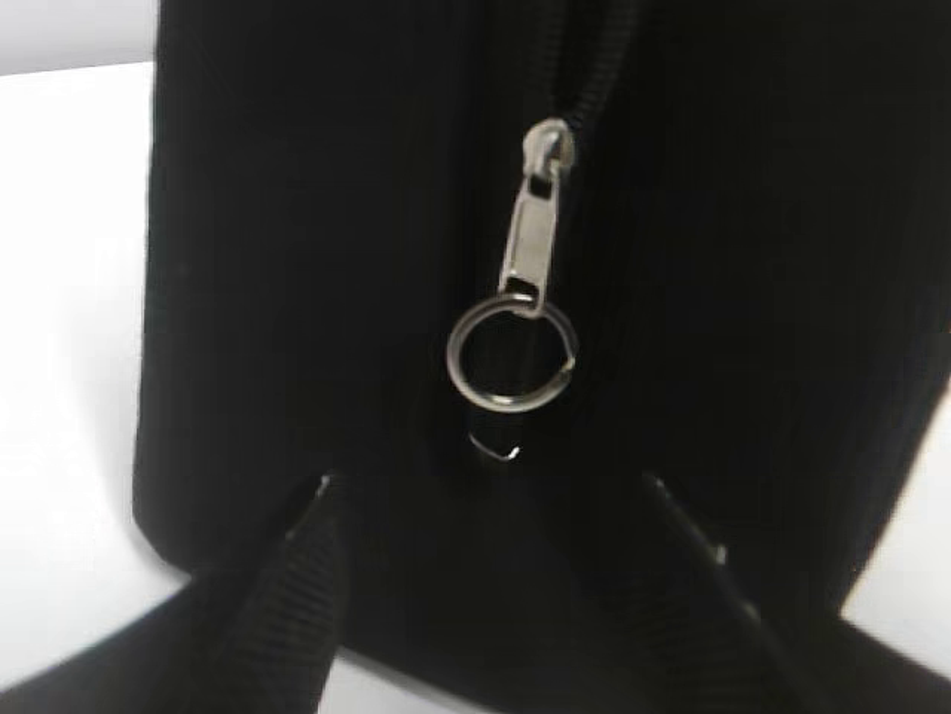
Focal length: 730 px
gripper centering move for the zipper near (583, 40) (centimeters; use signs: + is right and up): [1.3, 7.7]
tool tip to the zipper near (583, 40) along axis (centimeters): 1.8
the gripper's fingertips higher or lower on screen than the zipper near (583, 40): lower
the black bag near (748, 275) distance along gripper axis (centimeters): 1.3
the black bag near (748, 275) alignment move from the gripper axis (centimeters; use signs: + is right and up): [4.0, 4.3]
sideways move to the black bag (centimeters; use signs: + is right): 4.0
